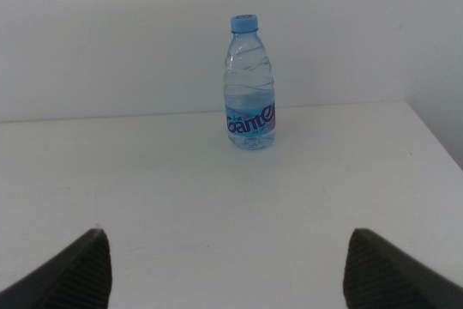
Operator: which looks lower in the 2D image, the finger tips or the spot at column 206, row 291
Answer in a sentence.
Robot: In the 2D image, the spot at column 206, row 291 appears lower than the finger tips.
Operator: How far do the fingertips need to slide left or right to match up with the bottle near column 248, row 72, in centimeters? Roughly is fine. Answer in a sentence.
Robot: The sideways correction needed to align the end effector with the bottle near column 248, row 72 is 4 cm to the right.
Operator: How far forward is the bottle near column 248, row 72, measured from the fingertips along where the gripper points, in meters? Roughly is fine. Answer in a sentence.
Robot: The remaining forward travel before the fingers are even with the bottle near column 248, row 72 is 0.37 m.
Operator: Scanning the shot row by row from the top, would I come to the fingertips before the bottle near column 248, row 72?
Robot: No.
